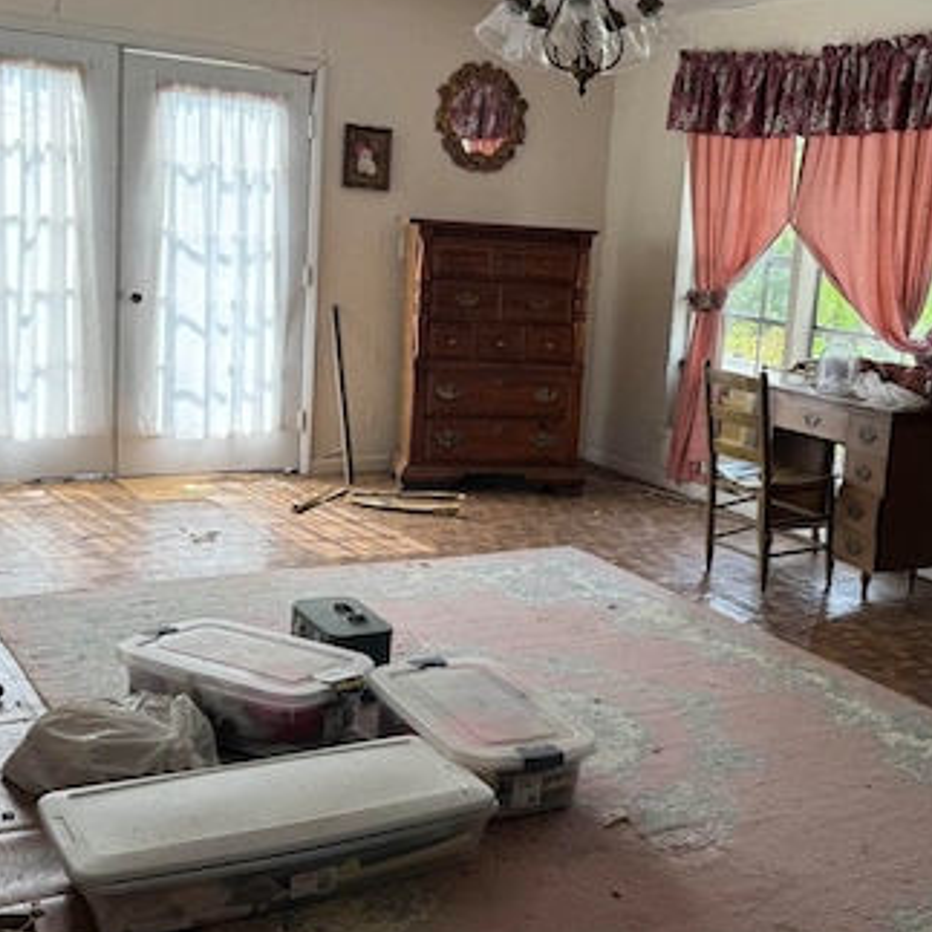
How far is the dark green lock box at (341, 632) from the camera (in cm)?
324.6
